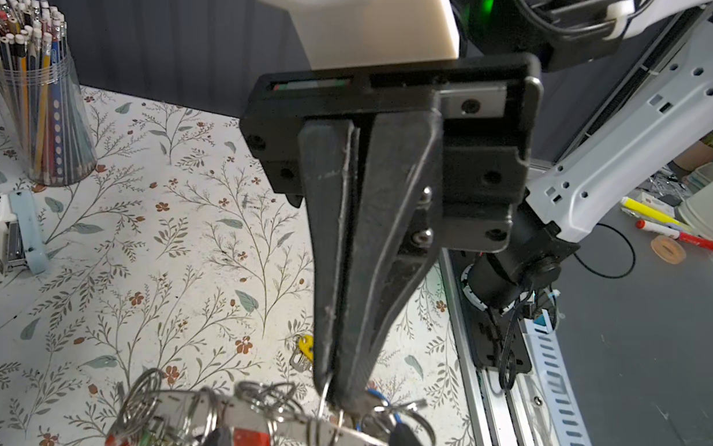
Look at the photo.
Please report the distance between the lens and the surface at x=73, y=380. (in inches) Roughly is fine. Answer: Roughly 13 in.
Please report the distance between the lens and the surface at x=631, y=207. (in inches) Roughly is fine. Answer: Roughly 30 in.
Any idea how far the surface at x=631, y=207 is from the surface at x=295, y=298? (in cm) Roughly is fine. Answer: Roughly 64 cm.
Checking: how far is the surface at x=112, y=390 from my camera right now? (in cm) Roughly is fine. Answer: Roughly 34 cm.
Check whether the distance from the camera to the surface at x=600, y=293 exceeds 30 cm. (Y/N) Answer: Y.
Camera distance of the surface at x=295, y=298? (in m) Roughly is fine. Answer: Roughly 0.46 m.
